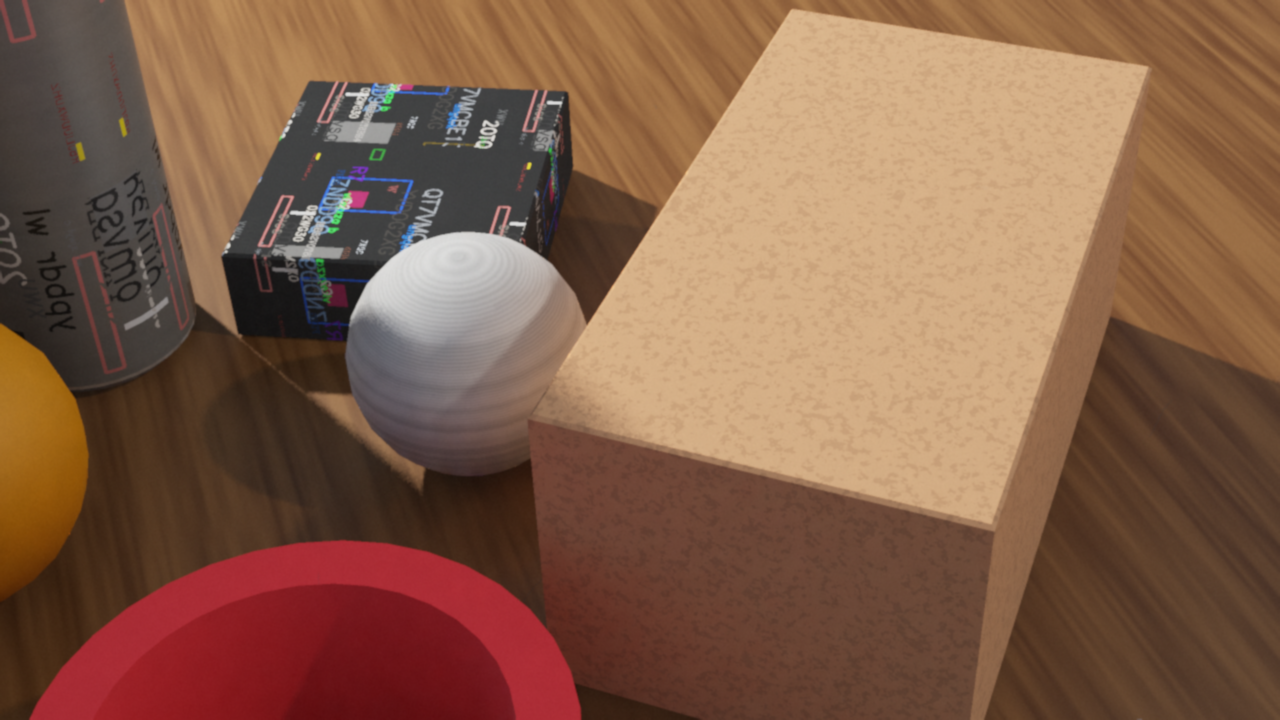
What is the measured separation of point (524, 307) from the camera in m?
0.41

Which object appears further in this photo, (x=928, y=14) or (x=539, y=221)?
(x=928, y=14)

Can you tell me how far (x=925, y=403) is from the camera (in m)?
0.34

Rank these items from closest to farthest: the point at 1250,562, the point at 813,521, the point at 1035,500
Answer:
the point at 813,521 < the point at 1035,500 < the point at 1250,562

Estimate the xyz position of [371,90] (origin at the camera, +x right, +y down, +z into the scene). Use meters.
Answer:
(-0.076, -0.077, 0.528)

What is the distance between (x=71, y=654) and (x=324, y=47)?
0.844 feet

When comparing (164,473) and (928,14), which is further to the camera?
(928,14)

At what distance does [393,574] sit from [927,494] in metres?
0.10

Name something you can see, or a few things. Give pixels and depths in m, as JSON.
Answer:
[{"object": "ball", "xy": [460, 350], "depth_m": 0.405}]

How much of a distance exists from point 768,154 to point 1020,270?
66 millimetres

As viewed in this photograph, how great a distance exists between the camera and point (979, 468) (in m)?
0.33

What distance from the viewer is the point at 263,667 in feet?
1.19

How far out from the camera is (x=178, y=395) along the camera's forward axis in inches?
18.48

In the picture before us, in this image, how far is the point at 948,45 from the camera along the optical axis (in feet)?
1.46

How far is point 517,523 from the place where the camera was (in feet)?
1.41

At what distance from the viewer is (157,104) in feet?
1.89

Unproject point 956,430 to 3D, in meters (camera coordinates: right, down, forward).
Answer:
(0.058, 0.013, 0.339)

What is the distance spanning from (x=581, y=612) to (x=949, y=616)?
0.258 ft
